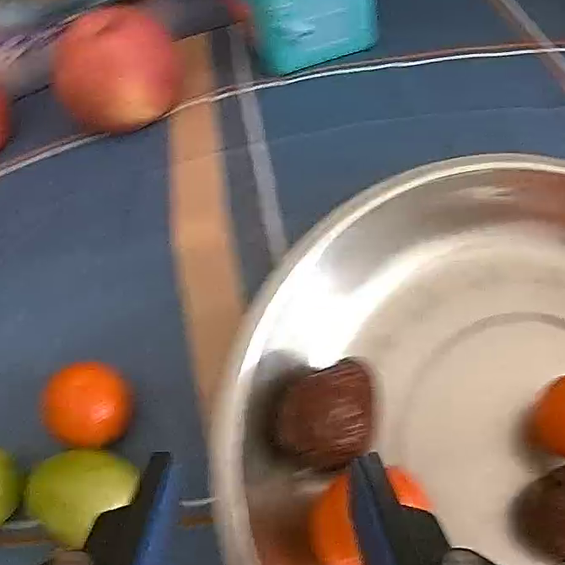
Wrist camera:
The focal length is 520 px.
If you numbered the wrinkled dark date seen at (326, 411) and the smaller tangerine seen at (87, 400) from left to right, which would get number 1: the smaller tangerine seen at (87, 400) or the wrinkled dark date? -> the smaller tangerine
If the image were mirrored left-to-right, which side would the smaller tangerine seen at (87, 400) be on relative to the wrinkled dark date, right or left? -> right
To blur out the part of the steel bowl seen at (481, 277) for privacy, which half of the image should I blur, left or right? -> right
